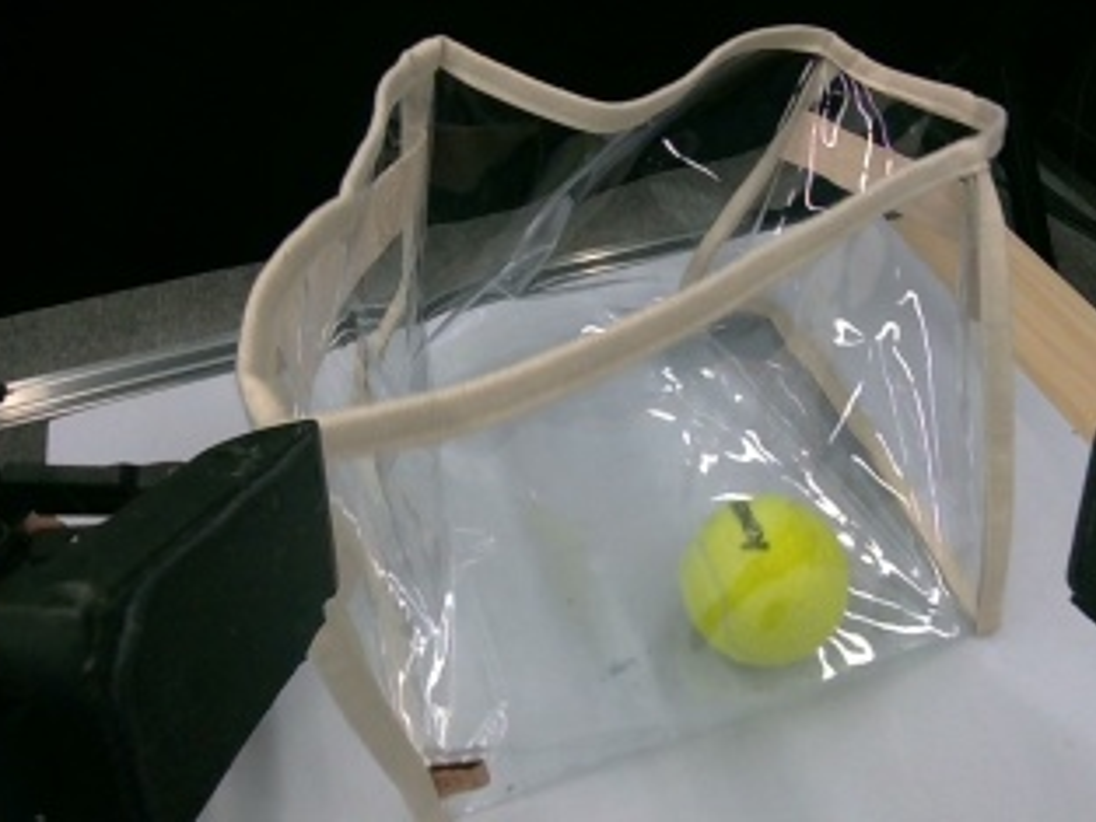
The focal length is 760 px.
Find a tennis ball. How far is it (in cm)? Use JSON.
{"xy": [765, 571], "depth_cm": 28.7}
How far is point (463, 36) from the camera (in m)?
1.20
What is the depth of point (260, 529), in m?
0.07
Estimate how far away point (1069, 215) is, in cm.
145.4
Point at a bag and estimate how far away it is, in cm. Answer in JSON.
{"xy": [747, 351], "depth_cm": 42.8}
